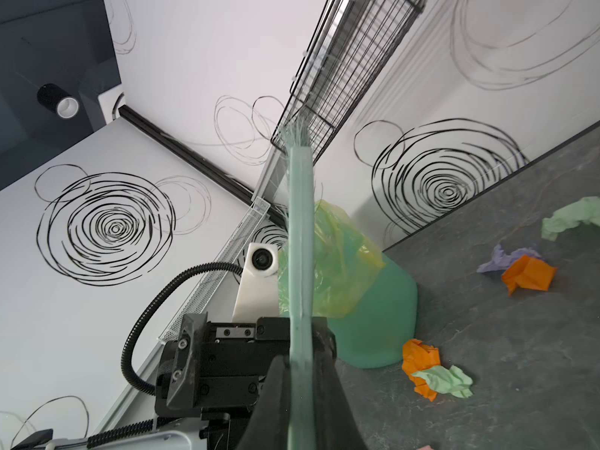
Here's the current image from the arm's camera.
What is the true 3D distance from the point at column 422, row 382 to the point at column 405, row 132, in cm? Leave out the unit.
44.1
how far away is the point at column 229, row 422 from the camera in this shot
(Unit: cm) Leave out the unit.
25.4
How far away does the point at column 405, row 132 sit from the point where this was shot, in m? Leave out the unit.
0.542
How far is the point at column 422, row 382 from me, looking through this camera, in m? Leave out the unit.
0.365
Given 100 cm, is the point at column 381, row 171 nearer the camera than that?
Yes
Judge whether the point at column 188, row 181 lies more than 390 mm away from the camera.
Yes
